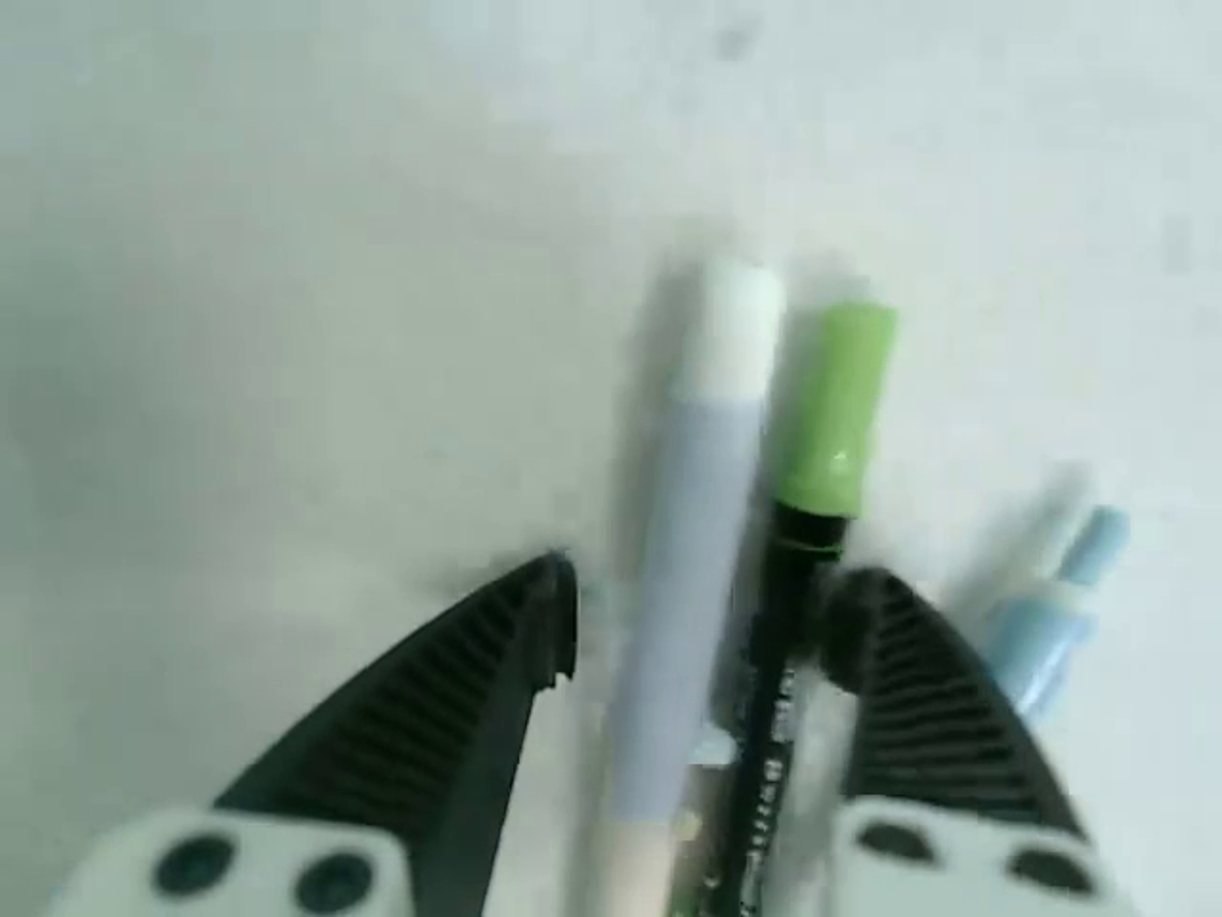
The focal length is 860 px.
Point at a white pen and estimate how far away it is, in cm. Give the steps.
Pixel: (697, 478)
Endpoints: (641, 583), (728, 599)
Size in the image = √((728 − 641)² + (599 − 583)²) = 88 px
Actual size ≈ 1.2 cm
Depth = focal length × actual size / size in the image = 860 × 1.2 / 88 = 11.7 cm
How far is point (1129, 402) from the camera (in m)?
0.115
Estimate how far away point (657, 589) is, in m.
0.120
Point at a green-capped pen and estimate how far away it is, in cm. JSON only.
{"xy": [825, 411], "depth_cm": 11.4}
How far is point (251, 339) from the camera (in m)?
0.116
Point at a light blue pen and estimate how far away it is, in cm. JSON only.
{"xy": [1051, 600], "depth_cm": 12.2}
